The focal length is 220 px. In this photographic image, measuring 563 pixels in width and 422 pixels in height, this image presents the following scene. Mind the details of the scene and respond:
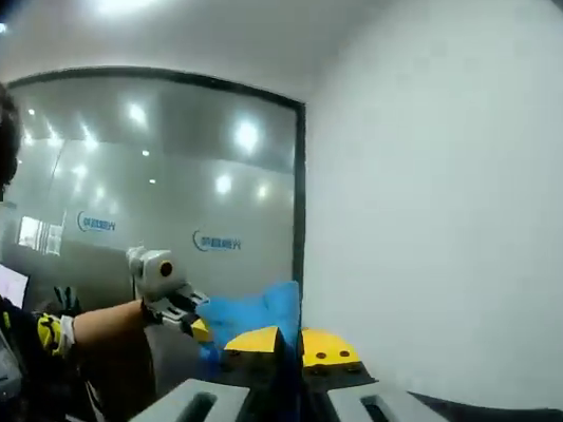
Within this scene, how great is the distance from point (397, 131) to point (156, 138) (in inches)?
46.02

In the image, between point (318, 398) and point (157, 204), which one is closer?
point (318, 398)

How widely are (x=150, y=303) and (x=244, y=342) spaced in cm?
27.8

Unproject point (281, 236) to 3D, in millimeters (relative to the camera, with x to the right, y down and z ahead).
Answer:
(0, 142, 1226)

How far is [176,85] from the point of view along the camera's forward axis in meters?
1.169

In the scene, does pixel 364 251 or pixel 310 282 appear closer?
pixel 364 251

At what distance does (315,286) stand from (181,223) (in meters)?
0.733

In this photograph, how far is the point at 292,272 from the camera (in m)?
1.199

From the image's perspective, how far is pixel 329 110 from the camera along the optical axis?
1.181 m

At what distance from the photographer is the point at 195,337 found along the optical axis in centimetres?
24.5

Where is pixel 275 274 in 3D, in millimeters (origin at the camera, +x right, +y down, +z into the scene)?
(-36, 339, 1158)

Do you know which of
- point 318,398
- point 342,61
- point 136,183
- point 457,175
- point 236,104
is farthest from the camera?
point 236,104

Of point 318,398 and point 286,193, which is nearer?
point 318,398

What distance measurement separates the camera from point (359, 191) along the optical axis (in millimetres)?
871

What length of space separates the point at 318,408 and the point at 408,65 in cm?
100.9

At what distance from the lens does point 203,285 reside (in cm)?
99.5

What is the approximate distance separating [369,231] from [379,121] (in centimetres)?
44.9

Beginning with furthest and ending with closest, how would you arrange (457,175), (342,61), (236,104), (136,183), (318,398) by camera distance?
(236,104) → (342,61) → (136,183) → (457,175) → (318,398)

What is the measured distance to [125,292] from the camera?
82.6 centimetres

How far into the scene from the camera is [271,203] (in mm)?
1251

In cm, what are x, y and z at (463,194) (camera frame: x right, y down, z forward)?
(48.5, -5.3, 45.5)

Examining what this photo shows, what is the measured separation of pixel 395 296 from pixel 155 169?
1.208 m

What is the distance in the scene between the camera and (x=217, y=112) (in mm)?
1246
